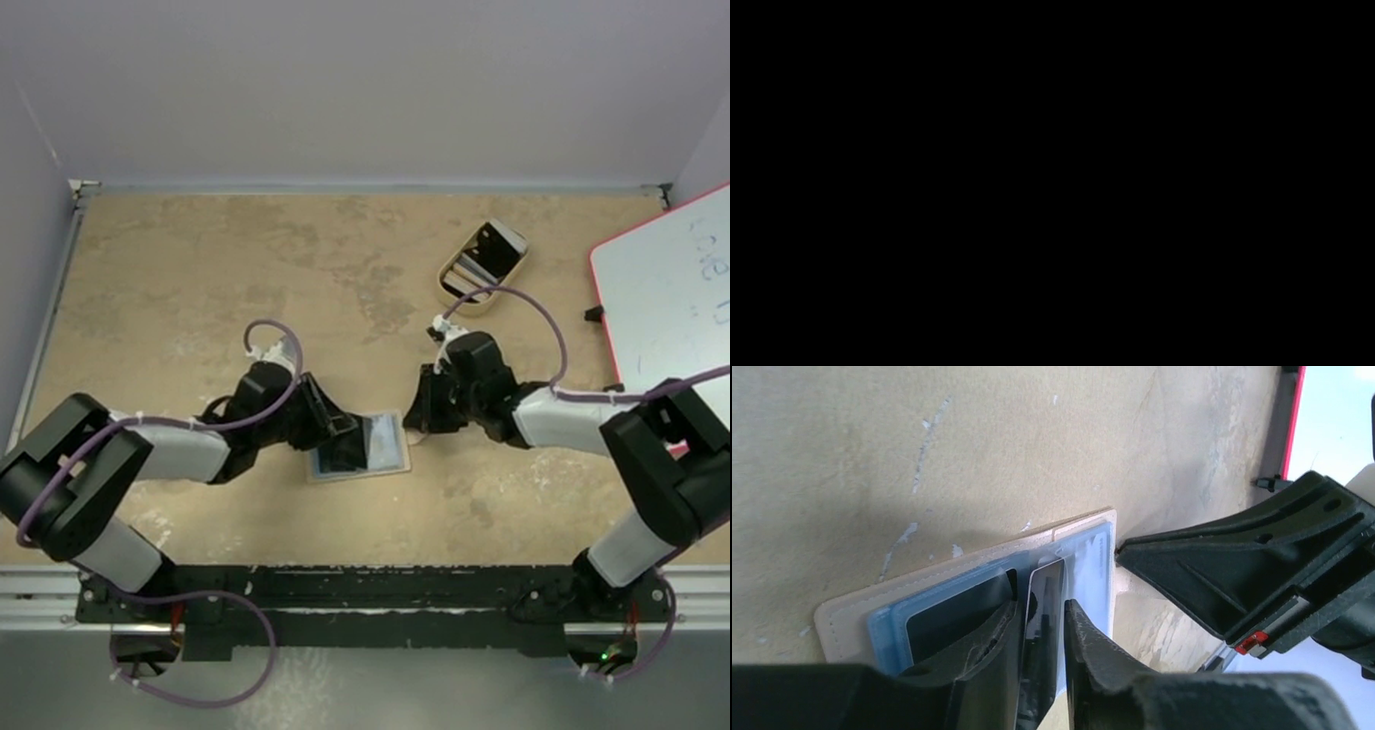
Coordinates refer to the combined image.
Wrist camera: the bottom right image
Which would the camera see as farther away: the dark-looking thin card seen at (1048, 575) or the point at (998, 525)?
dark-looking thin card seen at (1048, 575)
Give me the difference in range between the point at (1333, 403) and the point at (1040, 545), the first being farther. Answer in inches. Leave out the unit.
9.7
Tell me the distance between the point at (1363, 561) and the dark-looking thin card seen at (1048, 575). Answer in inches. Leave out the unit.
6.2
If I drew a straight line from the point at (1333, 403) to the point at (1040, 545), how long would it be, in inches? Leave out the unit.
18.5
